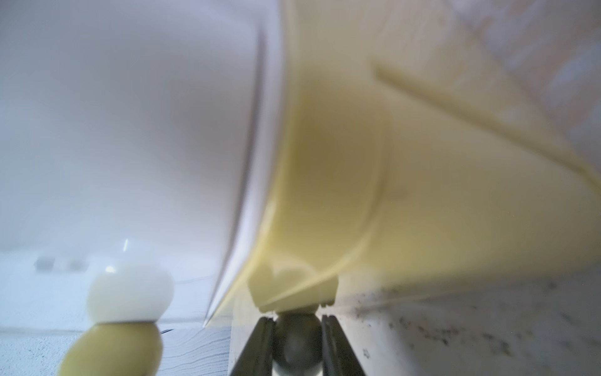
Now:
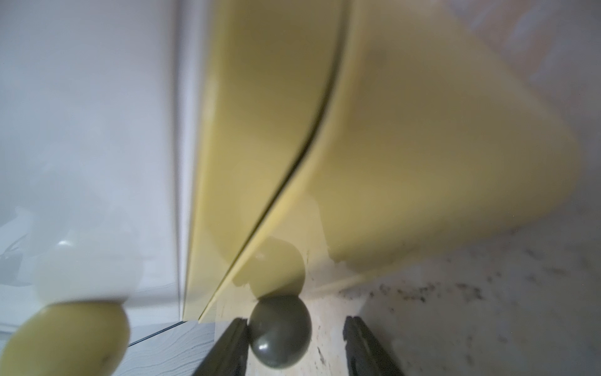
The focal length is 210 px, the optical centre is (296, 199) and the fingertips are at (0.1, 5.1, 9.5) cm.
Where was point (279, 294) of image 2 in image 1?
[299, 312]
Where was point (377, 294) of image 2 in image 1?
[397, 326]
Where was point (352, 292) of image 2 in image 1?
[371, 318]
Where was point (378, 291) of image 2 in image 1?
[398, 324]
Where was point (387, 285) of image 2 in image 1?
[408, 319]
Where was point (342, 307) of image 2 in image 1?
[360, 332]
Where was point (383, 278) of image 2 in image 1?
[404, 310]
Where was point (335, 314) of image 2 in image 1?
[352, 337]
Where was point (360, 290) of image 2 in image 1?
[379, 318]
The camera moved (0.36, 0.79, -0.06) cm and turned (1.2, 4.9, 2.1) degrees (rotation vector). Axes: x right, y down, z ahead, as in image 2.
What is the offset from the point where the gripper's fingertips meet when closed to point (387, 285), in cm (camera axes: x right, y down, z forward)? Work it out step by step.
Same point in image 1: (408, 319)
Lens distortion: small, but non-square pixels can throw off triangulation
Depth by eye ≈ 8.3 cm
Right of the camera ≈ 3.6 cm
Down from the camera ≈ 3.2 cm
Offset = (right, down, depth) - fingertips = (3.6, 3.2, 8.3) - (0.1, 5.1, 9.5) = (3.5, -1.9, -1.2) cm
Would closing now pinch that exact spot? no
